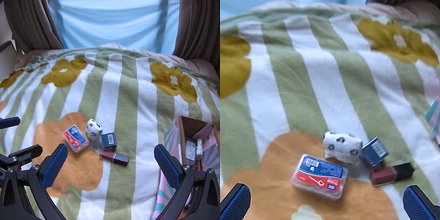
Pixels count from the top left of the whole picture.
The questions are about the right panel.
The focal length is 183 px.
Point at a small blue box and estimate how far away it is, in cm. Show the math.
Location: (374, 151)
Edges: (362, 161), (383, 145)
Size in the image = √((383 − 362)² + (161 − 145)²) = 26 px
True size ≈ 4.6 cm
Depth = focal length × true size ÷ size in the image = 183 × 4.6 ÷ 26 = 32.4 cm
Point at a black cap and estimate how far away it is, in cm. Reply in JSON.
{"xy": [403, 171], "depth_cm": 30.0}
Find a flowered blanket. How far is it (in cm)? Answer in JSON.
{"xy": [298, 77], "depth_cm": 37.2}
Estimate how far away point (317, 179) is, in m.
0.269
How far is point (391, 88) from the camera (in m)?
0.402
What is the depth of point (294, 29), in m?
0.471
